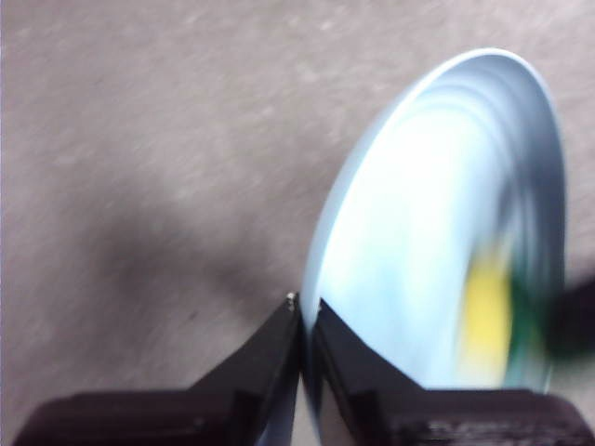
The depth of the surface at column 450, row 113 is 0.164 metres.
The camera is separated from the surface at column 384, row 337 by 0.156 metres.
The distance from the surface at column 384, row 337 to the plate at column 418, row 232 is 0.043 metres.
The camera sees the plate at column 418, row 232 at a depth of 0.168 metres.
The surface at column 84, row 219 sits 0.330 metres from the camera.
